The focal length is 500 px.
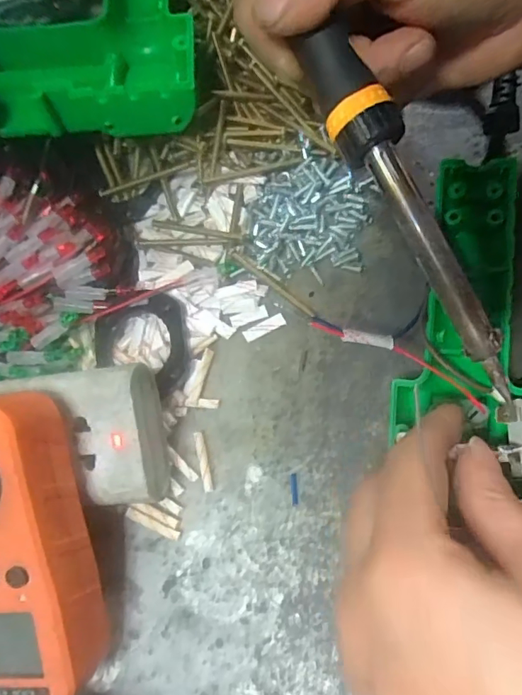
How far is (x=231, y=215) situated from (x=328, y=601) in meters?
0.202

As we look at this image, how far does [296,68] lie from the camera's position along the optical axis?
188 millimetres

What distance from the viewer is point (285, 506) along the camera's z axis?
0.230m

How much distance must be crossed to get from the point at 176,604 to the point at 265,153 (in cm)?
23.7

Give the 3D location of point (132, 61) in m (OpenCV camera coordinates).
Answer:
(-0.066, -0.150, 0.289)

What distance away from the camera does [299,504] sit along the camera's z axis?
0.749 feet

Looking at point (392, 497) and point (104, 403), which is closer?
point (392, 497)

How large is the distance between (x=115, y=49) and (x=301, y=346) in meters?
0.184

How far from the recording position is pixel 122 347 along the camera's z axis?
10.71 inches

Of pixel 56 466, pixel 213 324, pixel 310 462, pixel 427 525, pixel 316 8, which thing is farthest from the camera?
pixel 213 324

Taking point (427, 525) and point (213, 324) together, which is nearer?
point (427, 525)

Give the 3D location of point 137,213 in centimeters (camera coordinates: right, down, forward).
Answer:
(-6.8, -7.4, 29.7)

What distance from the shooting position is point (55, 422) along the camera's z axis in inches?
8.48

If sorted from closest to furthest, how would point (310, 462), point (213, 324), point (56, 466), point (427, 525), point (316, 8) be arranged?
point (427, 525) < point (316, 8) < point (56, 466) < point (310, 462) < point (213, 324)

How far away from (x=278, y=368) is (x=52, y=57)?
199 millimetres

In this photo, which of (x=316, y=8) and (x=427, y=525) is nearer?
(x=427, y=525)

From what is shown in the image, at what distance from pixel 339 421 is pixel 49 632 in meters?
0.149

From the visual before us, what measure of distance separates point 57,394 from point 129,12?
0.205m

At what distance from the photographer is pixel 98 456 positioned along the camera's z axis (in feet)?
0.739

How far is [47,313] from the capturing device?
0.269 metres

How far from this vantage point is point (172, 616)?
0.228 meters

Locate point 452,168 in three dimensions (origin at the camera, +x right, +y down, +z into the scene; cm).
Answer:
(8.6, -7.9, 22.4)

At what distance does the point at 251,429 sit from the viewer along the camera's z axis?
0.247 meters
